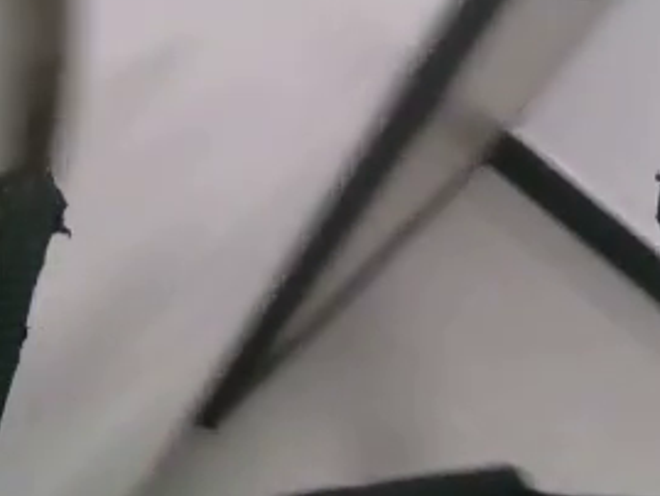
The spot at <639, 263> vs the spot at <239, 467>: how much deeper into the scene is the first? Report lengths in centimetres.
By about 64cm.
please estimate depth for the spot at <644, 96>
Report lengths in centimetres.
157cm from the camera.
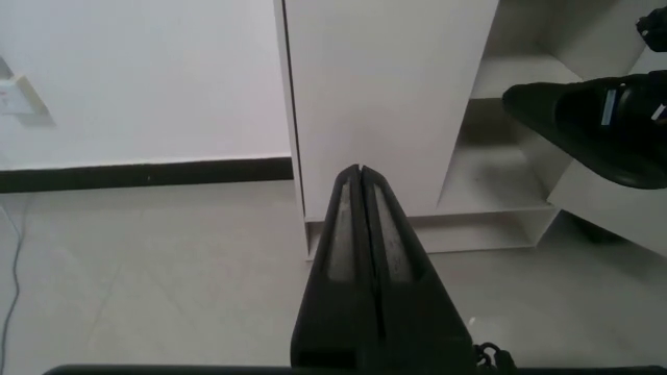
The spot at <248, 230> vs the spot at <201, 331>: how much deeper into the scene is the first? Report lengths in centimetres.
By about 13cm.
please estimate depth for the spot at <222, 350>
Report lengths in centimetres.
52cm from the camera.
